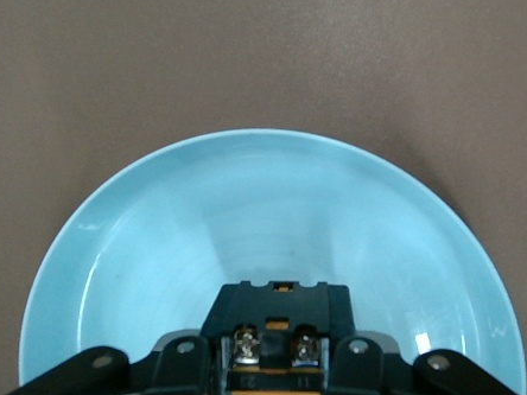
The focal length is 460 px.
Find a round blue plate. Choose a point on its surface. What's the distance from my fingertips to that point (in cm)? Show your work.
Where the fingertips would meet: at (283, 328), depth ~ 16.4 cm
Round blue plate: at (256, 205), depth ~ 17.6 cm
Forward = object depth - fingertip depth = 17.6 - 16.4 = 1.2 cm
Right of the fingertips ~ -1.1 cm
Down from the fingertips ~ -4.3 cm
Distance = sqrt(forward**2 + right**2 + down**2) = sqrt(1.2**2 + (-1.1)**2 + (-4.3)**2) = 4.6 cm
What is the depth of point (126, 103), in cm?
18.4
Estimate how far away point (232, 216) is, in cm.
17.7
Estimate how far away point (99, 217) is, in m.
0.172
